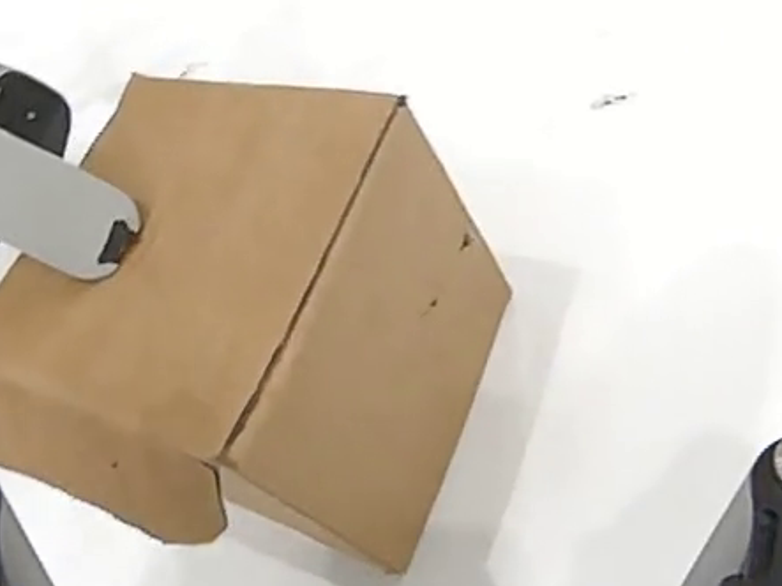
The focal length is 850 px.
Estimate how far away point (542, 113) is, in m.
0.260
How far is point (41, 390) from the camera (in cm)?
17.2
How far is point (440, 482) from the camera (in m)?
0.210
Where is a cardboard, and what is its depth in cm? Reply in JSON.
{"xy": [295, 330], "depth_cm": 15.9}
